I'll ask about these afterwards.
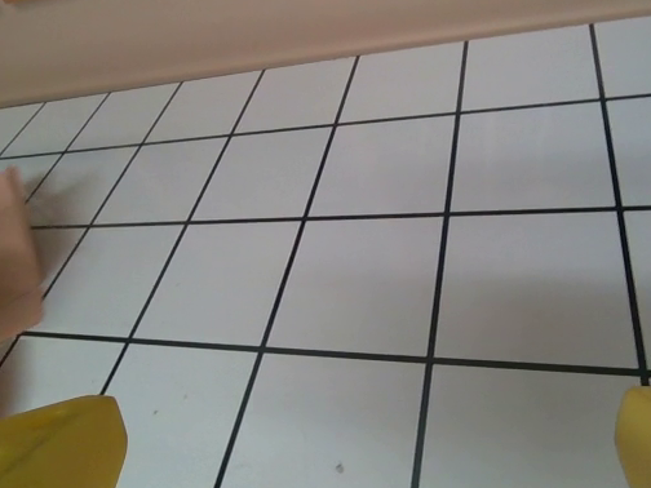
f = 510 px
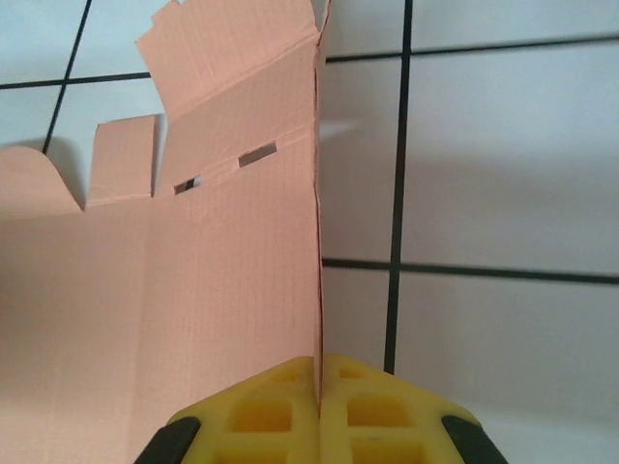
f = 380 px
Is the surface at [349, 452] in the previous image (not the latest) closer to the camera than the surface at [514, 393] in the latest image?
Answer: no
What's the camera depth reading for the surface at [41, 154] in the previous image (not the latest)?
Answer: about 54.8 cm
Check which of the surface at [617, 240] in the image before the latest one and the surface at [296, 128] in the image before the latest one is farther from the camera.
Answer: the surface at [296, 128] in the image before the latest one
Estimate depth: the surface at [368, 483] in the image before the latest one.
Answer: about 23.9 cm
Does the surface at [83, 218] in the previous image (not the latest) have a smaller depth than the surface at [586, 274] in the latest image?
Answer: no
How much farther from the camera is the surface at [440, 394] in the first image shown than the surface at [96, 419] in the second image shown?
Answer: 8.7 cm
